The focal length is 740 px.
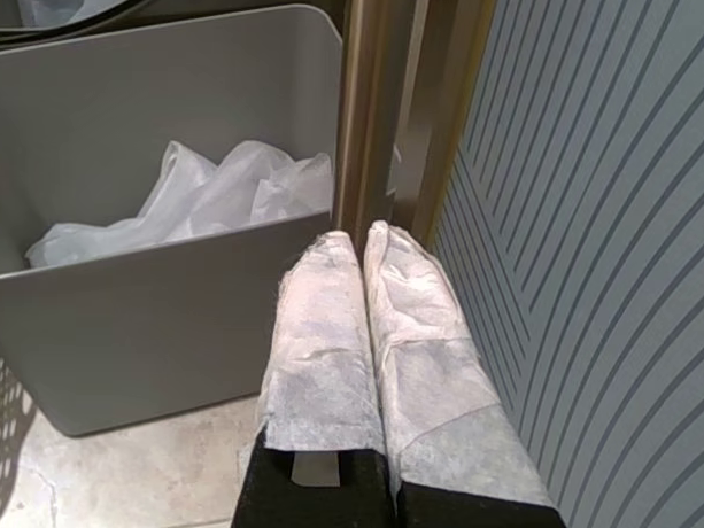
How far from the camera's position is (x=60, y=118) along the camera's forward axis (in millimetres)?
714

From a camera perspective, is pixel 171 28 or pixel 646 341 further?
pixel 171 28

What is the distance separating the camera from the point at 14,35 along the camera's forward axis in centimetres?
65.6

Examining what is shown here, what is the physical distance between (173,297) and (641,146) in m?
0.420

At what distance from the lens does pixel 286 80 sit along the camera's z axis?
0.768 metres

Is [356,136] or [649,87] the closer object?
[649,87]

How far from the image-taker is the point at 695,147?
217mm

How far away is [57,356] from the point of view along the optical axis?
1.992 ft

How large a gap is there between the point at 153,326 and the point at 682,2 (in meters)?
0.489

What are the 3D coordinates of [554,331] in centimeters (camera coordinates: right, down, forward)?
(8.5, 2.8, 32.0)

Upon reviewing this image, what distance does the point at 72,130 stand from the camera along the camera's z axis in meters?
0.728

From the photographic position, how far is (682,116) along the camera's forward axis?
221 millimetres

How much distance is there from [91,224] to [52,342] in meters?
0.261

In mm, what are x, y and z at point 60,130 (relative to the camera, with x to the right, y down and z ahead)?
(-291, -134, 723)

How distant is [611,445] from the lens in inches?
11.07

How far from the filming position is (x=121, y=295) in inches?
22.11

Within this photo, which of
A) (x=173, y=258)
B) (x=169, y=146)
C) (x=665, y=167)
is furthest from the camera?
(x=169, y=146)

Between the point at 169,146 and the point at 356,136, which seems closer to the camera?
the point at 356,136

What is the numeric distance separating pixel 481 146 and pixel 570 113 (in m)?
0.090

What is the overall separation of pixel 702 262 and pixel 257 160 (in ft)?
1.995

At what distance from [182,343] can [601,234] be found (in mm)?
452

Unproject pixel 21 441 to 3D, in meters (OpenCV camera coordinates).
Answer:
(-0.341, 0.183, 0.738)

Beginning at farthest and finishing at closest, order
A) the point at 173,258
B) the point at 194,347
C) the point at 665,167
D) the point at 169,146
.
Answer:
the point at 169,146 > the point at 194,347 > the point at 173,258 > the point at 665,167
